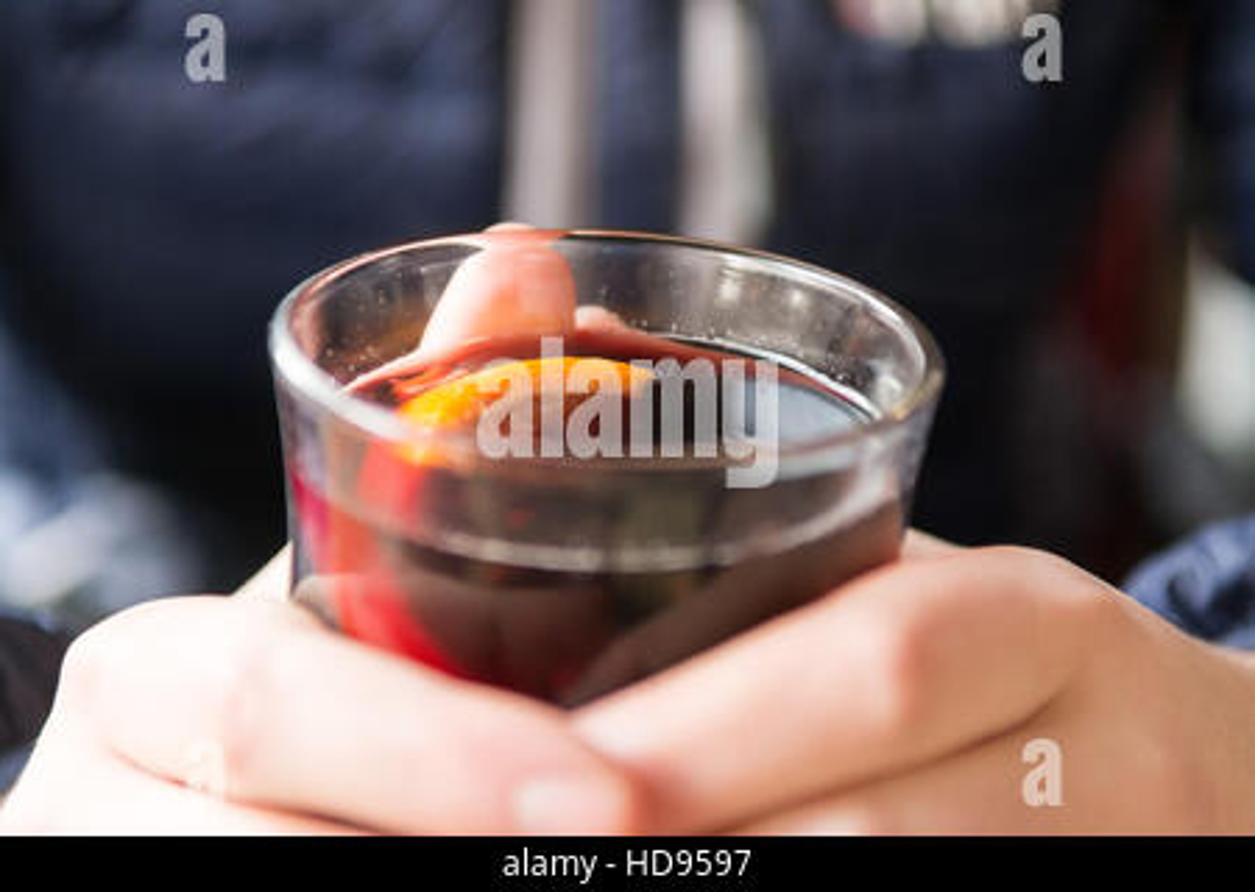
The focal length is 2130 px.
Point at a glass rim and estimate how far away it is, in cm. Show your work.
Pixel: (458, 441)
Edges: (269, 347), (938, 352)
Apparent span = sqrt((938 - 269)^2 + (352 - 347)^2) = 669 px
Actual span ≈ 8.4 cm
Distance from the camera = focal length * actual span / apparent span = 2130 * 8.4 / 669 = 26.7 cm
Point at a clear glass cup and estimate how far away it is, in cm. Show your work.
Pixel: (595, 522)
Edges: (288, 505), (930, 422)
Apparent span = sqrt((930 - 288)^2 + (505 - 422)^2) = 647 px
Actual span ≈ 8.0 cm
Distance from the camera = focal length * actual span / apparent span = 2130 * 8.0 / 647 = 26.3 cm
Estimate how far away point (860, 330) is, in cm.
30.1
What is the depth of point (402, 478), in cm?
25.7
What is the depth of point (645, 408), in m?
0.29
